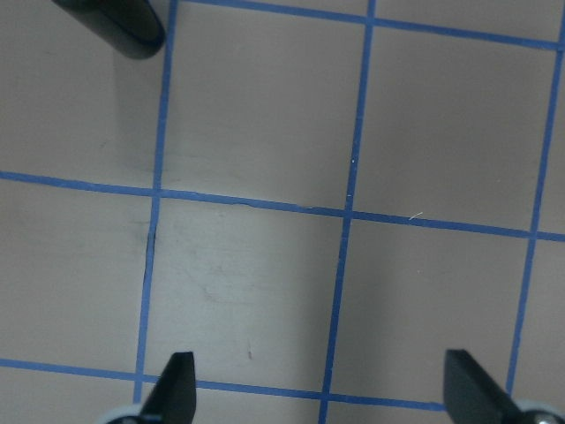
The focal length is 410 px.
Operator: Can you measure the spot at pixel [495, 134] to the spot at pixel [377, 368]? Use inches. A rough figure will do.
Robot: 13 inches
Operator: how far between the spot at pixel [455, 407] and the spot at pixel [231, 314]
Use inches. A rough figure will do.
Robot: 16 inches
Operator: how far is the spot at pixel [410, 30] from the spot at pixel [486, 234] in real life
Use inches. A rough figure will do.
Robot: 11 inches
Operator: Looking at this photo, what's the depth of the spot at pixel [377, 368]? Use inches. A rough figure will do.
Robot: 21 inches
